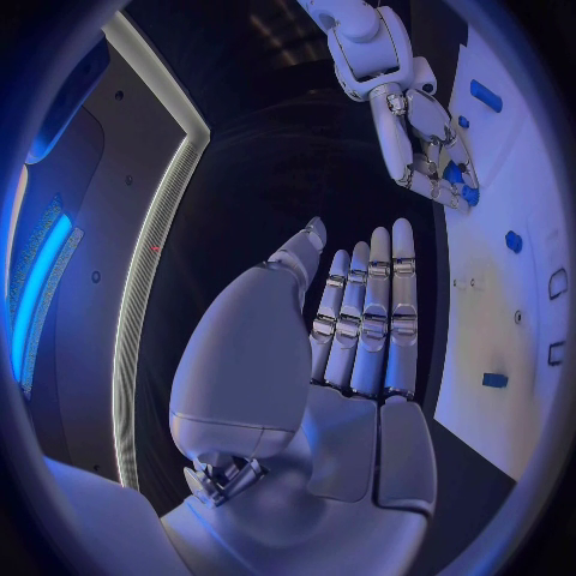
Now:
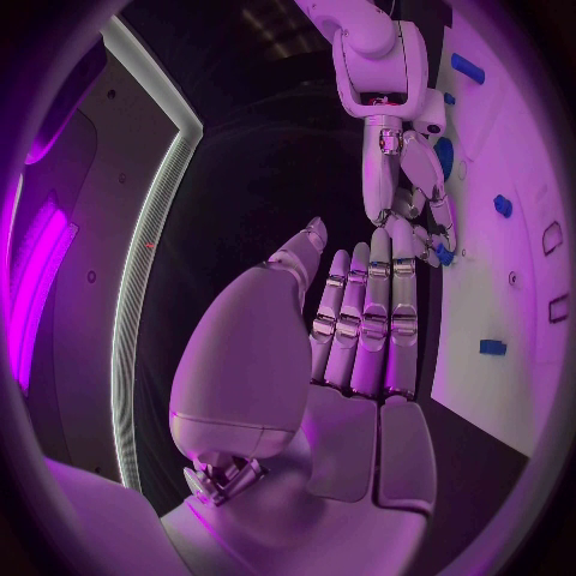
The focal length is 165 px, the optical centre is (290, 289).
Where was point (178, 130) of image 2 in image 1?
[185, 134]
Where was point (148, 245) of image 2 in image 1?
[152, 248]
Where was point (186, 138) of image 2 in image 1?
[193, 143]
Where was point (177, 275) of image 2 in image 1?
[181, 279]
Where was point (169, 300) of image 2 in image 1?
[174, 304]
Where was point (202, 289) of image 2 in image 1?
[207, 295]
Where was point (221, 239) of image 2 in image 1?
[227, 246]
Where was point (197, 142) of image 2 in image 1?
[204, 146]
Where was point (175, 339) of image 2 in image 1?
[179, 343]
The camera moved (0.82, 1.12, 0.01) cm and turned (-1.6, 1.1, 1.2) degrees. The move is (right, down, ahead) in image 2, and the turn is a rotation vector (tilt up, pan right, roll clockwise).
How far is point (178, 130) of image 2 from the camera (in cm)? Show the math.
Match in image 1: (185, 134)
Lens distortion: too large to triangulate
Depth ≈ 93.2 cm
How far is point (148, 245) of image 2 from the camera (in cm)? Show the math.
Match in image 1: (152, 248)
Lens distortion: too large to triangulate
Depth ≈ 87.0 cm
